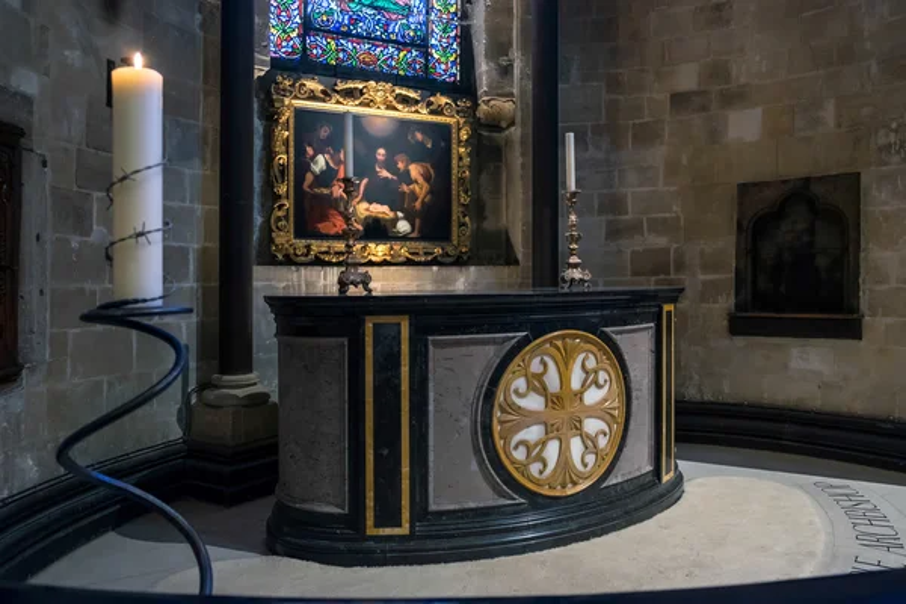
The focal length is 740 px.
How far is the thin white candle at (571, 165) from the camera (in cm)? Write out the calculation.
Edges: (569, 132), (571, 192)
Actual size ≈ 31.8 cm
Size in the image = √((571 - 569)² + (192 - 132)²) = 60 px
Distance from the camera = focal length × actual size / size in the image = 740 × 31.8 / 60 = 392.2 cm
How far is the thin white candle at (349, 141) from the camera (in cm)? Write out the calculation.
Edges: (348, 112), (348, 178)
Actual size ≈ 29.4 cm
Size in the image = 178 - 112 = 66 px
Distance from the camera = focal length × actual size / size in the image = 740 × 29.4 / 66 = 329.6 cm
